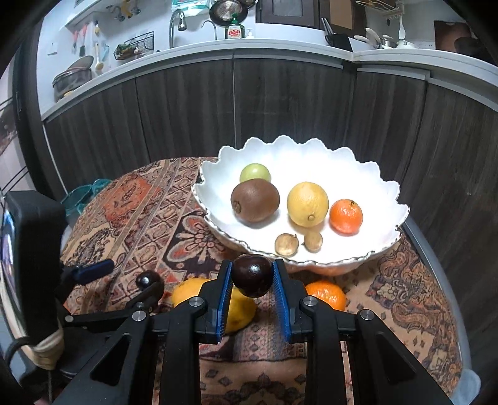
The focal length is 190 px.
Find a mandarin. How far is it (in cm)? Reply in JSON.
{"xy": [346, 216], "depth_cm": 21.7}
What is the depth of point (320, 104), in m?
0.593
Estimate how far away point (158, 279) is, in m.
0.178
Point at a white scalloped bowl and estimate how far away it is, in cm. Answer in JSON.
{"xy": [388, 193], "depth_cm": 22.3}
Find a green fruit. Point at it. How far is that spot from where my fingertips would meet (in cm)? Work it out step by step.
Where the fingertips would meet: at (253, 267), depth ≈ 12.9 cm
Green fruit: at (255, 172), depth ≈ 27.3 cm
Forward = object depth - fingertip depth = 27.3 - 12.9 = 14.4 cm
Right of the fingertips ≈ 0.3 cm
Down from the fingertips ≈ -9.6 cm
Straight-line distance = sqrt(forward^2 + right^2 + down^2) = sqrt(14.4^2 + 0.3^2 + (-9.6)^2) = 17.3 cm
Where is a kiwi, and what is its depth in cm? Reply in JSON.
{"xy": [255, 200], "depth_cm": 22.6}
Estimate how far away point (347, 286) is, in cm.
18.0
